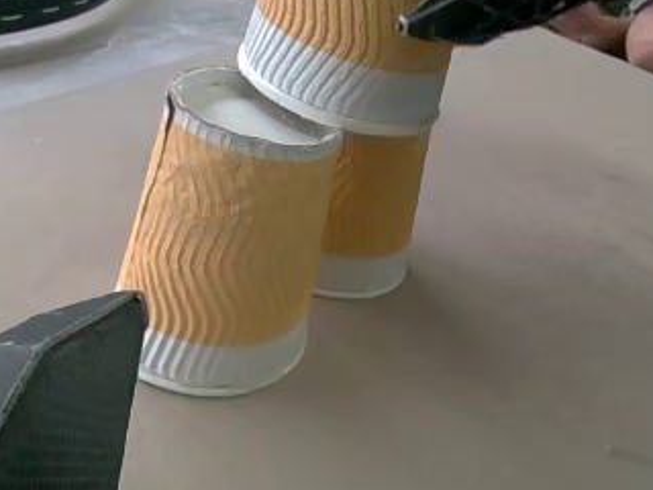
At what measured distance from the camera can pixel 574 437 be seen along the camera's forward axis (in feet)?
0.87

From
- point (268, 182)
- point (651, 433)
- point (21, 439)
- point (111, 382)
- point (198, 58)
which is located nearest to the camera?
point (21, 439)

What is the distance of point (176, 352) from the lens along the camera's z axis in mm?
231

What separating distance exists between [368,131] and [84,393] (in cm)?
18.4

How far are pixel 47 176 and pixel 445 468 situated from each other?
0.19 metres

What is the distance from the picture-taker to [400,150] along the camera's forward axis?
0.27 m

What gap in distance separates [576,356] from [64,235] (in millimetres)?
194

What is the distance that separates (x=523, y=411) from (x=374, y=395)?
0.175ft

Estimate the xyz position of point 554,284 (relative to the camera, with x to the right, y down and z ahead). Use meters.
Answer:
(0.100, 0.017, 0.348)

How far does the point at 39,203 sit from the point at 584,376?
211mm

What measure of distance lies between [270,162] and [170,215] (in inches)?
1.27

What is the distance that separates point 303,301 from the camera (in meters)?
0.24

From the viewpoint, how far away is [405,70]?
24.8 cm

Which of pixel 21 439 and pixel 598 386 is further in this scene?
pixel 598 386

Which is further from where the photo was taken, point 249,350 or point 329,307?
point 329,307

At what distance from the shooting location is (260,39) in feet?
0.83

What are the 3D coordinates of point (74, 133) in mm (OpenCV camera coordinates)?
(-107, -47, 348)

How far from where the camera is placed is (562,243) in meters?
0.38

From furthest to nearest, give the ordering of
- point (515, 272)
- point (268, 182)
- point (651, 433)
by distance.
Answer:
point (515, 272)
point (651, 433)
point (268, 182)

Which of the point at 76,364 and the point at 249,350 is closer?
the point at 76,364

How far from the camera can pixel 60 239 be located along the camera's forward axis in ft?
0.92

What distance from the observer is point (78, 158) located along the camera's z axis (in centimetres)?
33.3

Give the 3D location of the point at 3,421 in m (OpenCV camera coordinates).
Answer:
(-0.026, 0.014, 0.066)
